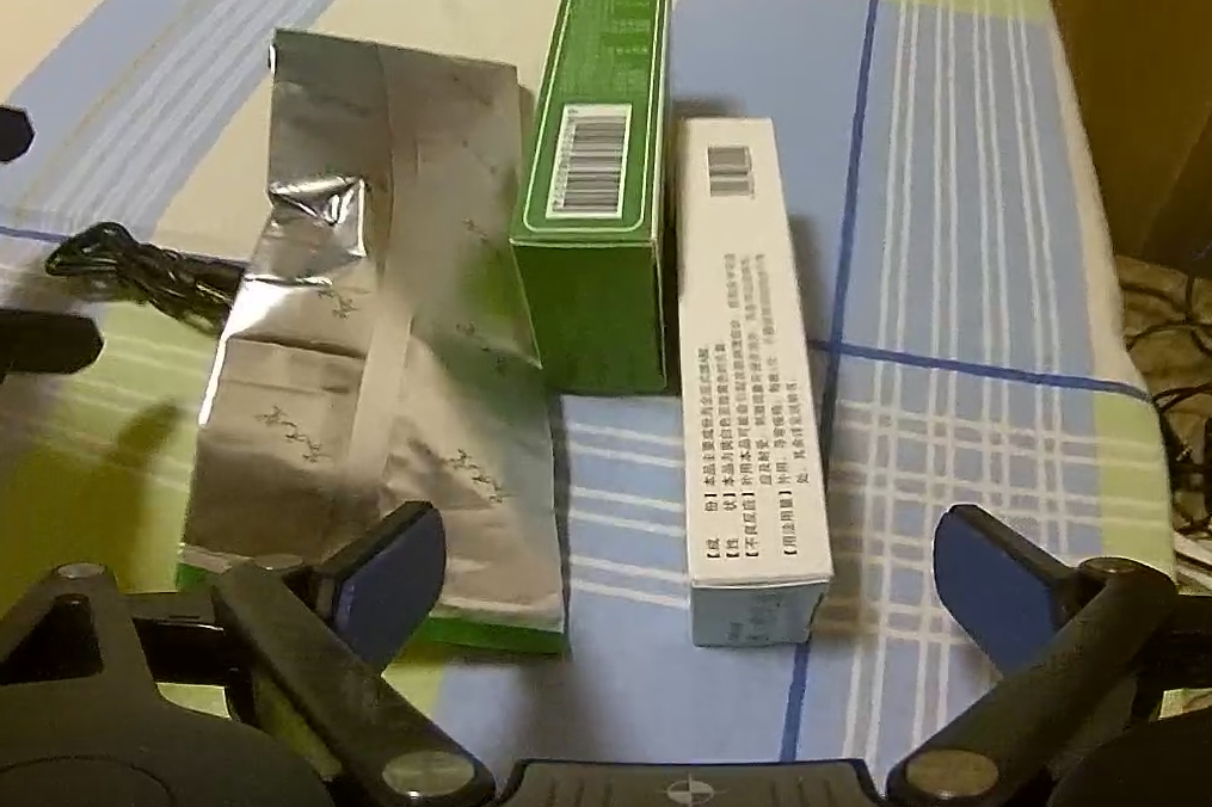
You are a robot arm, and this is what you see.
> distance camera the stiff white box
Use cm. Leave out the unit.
18.5
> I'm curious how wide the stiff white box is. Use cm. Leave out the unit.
2.6
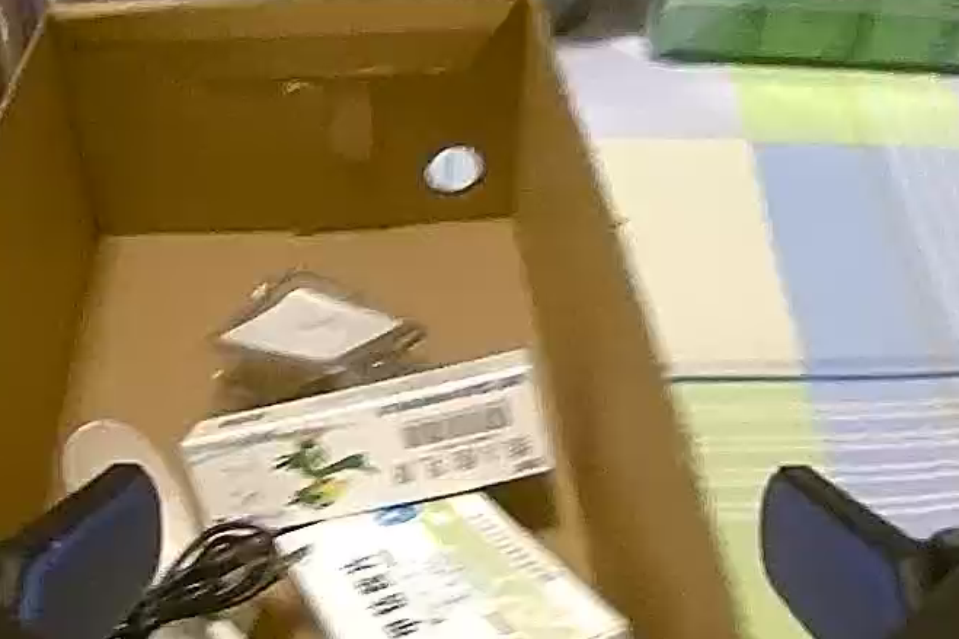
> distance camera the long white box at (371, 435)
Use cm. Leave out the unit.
36.9
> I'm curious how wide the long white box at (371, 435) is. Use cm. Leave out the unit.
4.4
